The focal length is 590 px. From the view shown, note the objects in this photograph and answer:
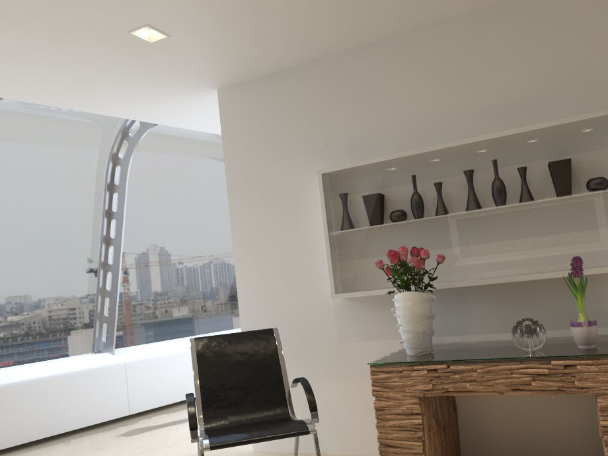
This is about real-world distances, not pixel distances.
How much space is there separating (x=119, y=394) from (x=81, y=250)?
160cm

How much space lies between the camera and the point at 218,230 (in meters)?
7.82

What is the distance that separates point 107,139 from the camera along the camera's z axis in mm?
6266

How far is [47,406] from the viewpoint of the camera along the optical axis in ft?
18.4

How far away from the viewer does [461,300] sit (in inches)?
152

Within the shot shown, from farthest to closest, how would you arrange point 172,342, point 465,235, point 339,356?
1. point 172,342
2. point 339,356
3. point 465,235

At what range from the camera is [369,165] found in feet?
13.2

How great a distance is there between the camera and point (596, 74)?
3.56 m

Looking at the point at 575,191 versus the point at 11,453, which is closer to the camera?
the point at 575,191

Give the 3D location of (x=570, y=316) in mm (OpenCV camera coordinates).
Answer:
(1607, 538, 3563)

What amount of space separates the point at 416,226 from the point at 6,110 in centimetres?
393

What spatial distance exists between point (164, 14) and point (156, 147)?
3.45m

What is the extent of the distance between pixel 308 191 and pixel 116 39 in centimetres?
168

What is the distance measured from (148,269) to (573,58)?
16.9 ft

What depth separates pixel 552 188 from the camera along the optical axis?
3.48 meters

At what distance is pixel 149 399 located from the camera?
649cm

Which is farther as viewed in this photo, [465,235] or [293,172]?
[293,172]

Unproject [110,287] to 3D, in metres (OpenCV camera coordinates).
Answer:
(-2.22, 0.69, 6.68)

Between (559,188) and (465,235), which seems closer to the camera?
(559,188)

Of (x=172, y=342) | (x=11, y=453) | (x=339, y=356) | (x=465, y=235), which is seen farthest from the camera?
(x=172, y=342)

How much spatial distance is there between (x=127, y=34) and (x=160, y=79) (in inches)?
31.3

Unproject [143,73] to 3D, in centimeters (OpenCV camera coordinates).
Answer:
(-118, -114, 429)

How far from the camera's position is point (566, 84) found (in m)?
3.63
